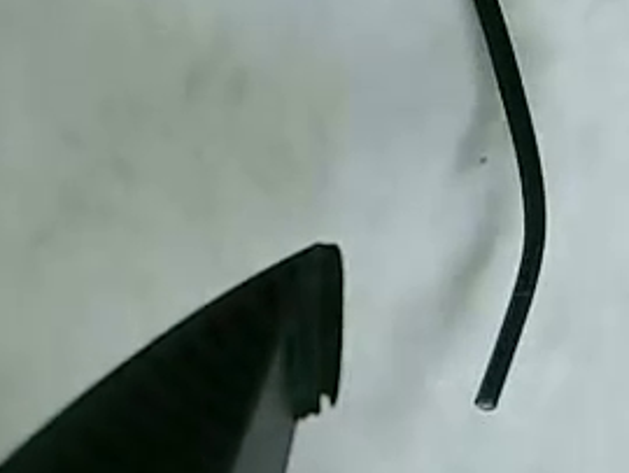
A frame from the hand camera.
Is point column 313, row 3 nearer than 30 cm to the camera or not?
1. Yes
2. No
1.

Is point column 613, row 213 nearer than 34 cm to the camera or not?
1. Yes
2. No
1.

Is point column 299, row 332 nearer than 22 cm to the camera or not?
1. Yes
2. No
1.

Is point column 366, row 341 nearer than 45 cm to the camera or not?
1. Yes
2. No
1.

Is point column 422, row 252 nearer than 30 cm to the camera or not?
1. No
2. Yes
2.

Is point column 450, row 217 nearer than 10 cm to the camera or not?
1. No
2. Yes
1.

